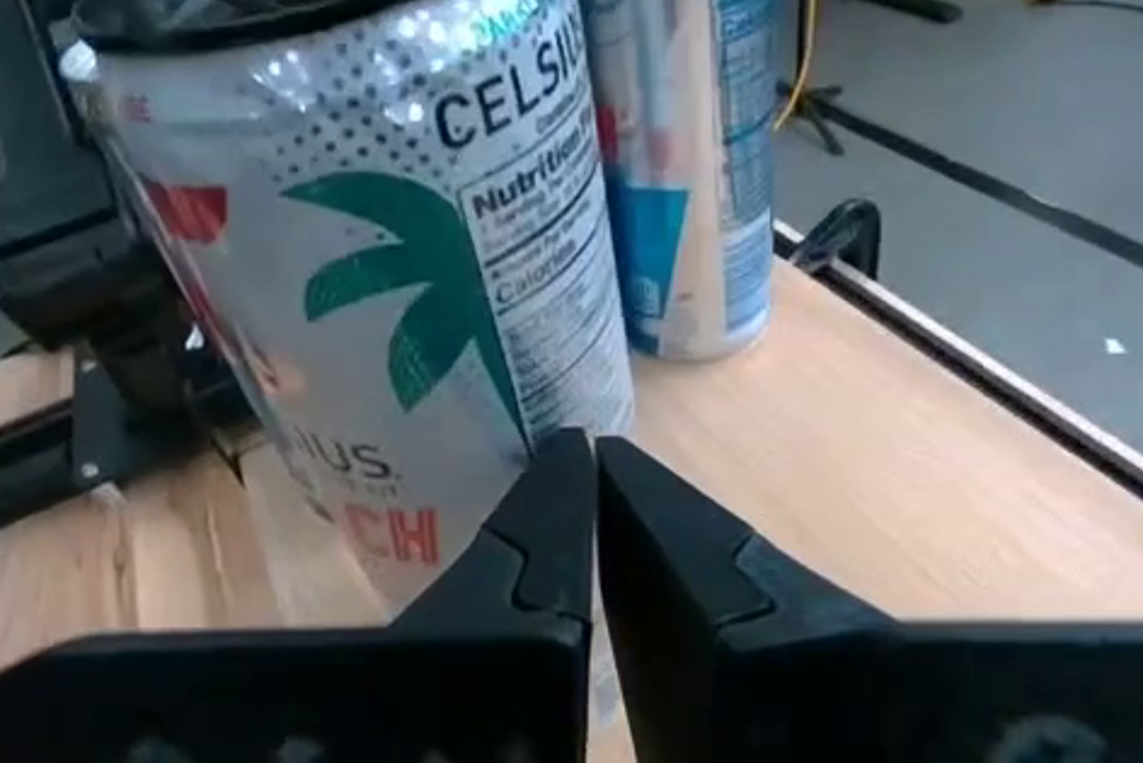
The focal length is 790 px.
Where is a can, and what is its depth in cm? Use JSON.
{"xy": [342, 69], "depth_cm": 8.6}
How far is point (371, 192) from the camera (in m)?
0.094
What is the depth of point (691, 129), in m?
0.196
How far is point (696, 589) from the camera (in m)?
0.064
